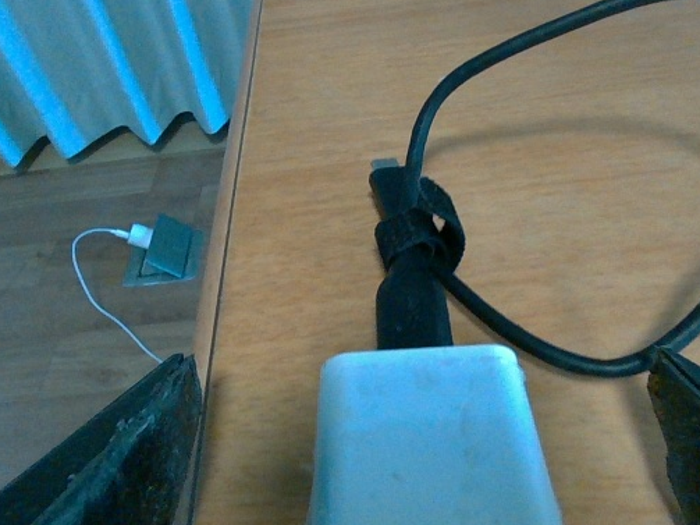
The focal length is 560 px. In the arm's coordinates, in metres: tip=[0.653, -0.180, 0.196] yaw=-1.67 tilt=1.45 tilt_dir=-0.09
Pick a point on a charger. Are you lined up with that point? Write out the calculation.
Charger: at (433, 474)
Where the gripper would land, going straight down: (409, 382)
Error right in the image ≈ 0.003 m
Error up in the image ≈ -0.020 m
Image right, in the arm's axes = (cos(yaw), sin(yaw)) = (cos(-1.67), sin(-1.67)) = (-0.099, -0.995)
Image up, in the arm's axes = (-sin(yaw), cos(yaw)) = (0.995, -0.099)
Move = error right * image right + error up * image up = 0.003 * (-0.099, -0.995) + (-0.020) * (0.995, -0.099) = (-0.020, -0.001) m
Goal = tip + move = (0.653, -0.180) + (-0.020, -0.001) = (0.633, -0.181) m
Length of the move = sqrt((-0.020)^2 + (-0.001)^2) = 0.02002 m
Lined up (within 0.02 m)? 0.02002 >= 0.02, so no
